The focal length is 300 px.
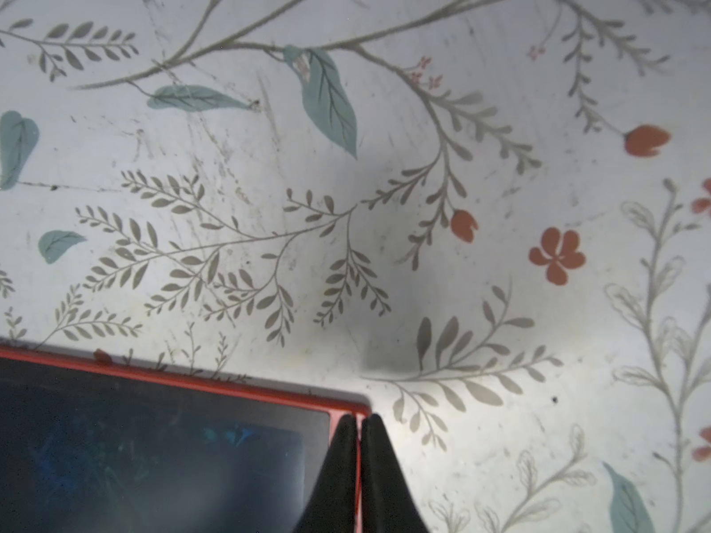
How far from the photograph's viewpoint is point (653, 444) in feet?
0.325

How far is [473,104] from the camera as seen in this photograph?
0.304 feet

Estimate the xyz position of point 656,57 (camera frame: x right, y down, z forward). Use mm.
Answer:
(87, -57, 83)

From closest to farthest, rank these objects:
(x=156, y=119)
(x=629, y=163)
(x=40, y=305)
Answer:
(x=629, y=163), (x=156, y=119), (x=40, y=305)

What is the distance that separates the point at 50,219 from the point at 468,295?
166 mm

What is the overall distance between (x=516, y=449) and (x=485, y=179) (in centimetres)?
9.0

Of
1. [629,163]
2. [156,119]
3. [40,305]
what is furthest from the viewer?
[40,305]

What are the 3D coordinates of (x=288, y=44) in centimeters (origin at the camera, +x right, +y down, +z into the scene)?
(-2.2, -6.9, 9.9)

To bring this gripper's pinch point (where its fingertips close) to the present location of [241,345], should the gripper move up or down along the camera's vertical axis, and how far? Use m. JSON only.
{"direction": "up", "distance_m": 0.020}

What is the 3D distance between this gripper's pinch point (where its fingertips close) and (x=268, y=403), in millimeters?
42

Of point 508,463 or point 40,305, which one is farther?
point 40,305

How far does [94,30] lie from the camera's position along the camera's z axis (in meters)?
0.109

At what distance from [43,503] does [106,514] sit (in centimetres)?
3.4

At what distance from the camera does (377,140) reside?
9.9cm

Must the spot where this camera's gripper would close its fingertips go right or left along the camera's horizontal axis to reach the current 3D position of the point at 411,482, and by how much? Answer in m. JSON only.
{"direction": "right", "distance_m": 0.018}

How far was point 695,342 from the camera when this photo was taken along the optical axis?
0.303ft

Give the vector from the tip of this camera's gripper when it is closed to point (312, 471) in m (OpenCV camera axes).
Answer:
(-0.020, 0.027, 0.024)

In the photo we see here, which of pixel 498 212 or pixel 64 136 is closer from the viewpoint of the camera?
pixel 498 212

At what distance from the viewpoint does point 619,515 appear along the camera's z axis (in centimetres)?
10.4

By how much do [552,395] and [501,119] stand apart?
0.289 feet

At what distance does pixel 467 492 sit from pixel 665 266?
0.099 m

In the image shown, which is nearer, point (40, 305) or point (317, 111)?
point (317, 111)

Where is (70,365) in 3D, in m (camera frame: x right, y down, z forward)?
(-0.118, 0.039, 0.128)

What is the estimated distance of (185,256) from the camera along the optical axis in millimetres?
117

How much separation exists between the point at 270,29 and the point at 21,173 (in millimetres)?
116

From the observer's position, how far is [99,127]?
0.376ft

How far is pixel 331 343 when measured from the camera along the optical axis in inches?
4.42
